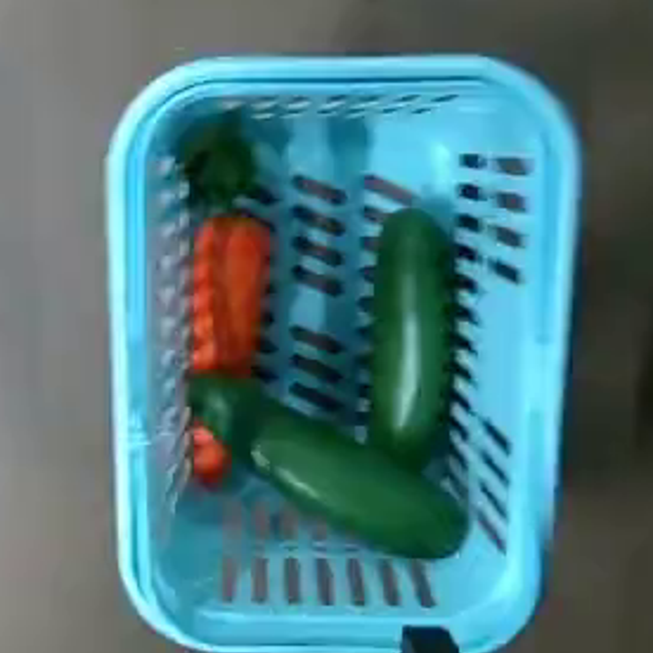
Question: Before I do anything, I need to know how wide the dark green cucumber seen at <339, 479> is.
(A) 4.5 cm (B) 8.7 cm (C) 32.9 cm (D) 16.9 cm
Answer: A

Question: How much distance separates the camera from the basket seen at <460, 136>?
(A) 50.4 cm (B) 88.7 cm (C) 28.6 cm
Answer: A

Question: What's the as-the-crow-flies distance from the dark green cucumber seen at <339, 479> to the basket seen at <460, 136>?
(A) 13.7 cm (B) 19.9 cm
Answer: B

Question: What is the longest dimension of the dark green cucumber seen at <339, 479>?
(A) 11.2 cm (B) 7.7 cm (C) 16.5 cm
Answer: C

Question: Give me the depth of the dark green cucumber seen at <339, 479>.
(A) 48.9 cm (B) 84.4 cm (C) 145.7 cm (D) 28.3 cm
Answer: A

